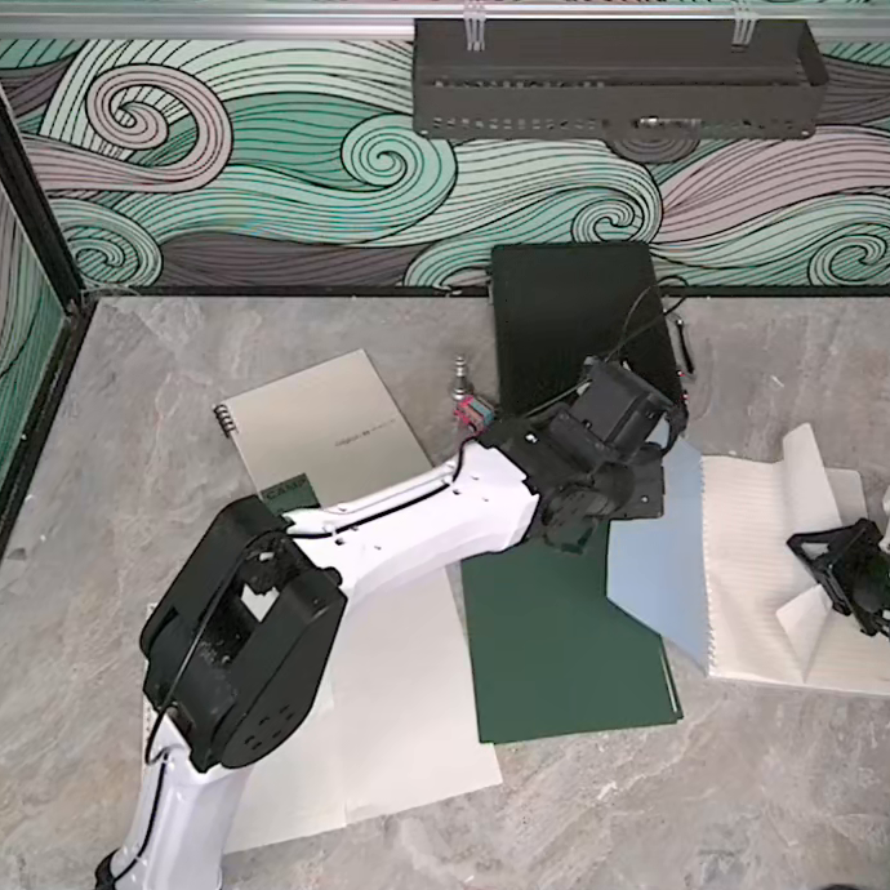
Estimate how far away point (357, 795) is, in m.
0.83
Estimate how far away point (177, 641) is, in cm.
52.7
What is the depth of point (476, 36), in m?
0.96
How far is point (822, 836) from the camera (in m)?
0.81
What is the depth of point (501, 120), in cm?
105.8
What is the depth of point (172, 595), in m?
0.54
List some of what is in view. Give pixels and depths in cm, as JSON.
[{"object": "black case", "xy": [559, 306], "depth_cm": 116.6}]
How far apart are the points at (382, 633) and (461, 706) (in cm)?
10.3
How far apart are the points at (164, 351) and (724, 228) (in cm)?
73.1
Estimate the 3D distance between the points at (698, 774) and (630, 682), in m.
0.10
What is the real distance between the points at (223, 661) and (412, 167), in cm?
75.1
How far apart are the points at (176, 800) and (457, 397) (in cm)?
62.2
